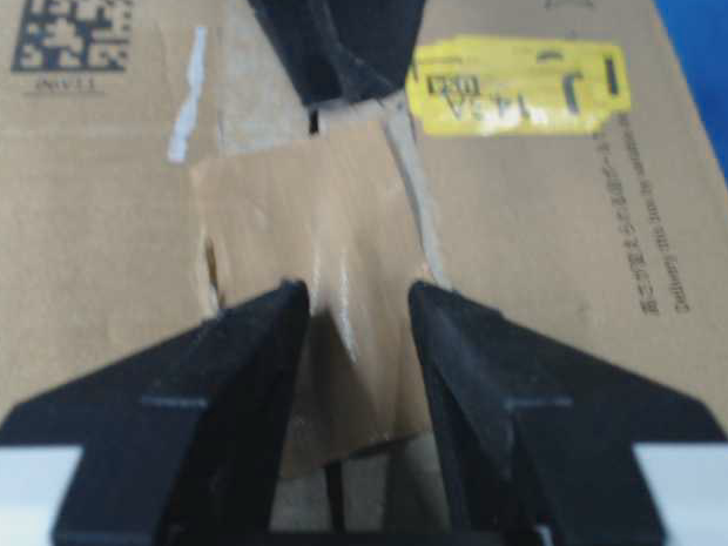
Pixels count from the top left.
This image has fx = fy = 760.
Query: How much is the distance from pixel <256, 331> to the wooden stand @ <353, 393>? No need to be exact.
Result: not in view
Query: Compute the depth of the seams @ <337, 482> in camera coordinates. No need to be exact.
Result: 16cm
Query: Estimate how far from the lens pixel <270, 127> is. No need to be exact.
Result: 19cm
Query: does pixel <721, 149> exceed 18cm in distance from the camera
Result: yes
